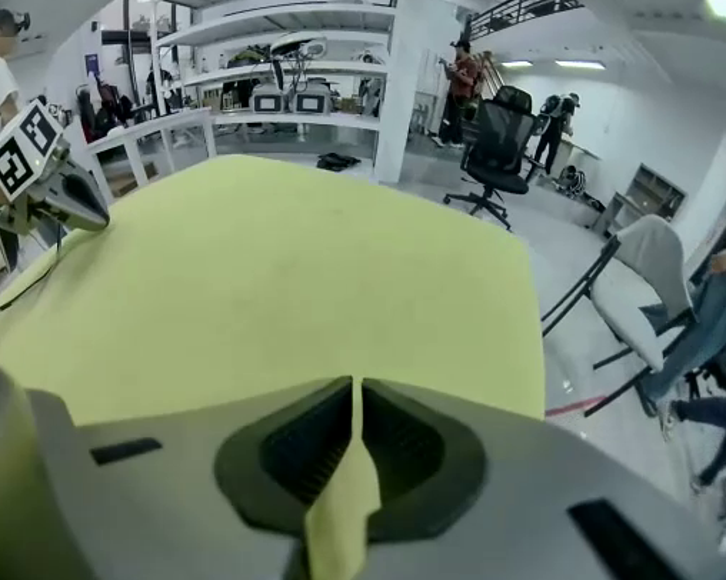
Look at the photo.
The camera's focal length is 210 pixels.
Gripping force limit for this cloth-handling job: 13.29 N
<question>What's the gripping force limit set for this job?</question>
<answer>13.29 N</answer>
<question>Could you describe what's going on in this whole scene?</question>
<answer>A gripper is holding part of a yellow-green cloth that is spread out in front of it, and another device with black-and-white square markers is at the left. Behind it is a bright indoor workspace with shelves, chairs and several people.</answer>
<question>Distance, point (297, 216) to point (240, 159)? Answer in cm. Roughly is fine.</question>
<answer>Around 29 cm</answer>
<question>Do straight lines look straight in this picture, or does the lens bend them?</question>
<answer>The lens bends them, giving the picture a strong wide-angle, fisheye-like curve.</answer>
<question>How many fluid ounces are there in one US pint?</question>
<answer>There are 16 US fluid ounces in one US pint.</answer>
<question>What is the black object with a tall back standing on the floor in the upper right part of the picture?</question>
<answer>It's a black swivel chair on a wheeled base.</answer>
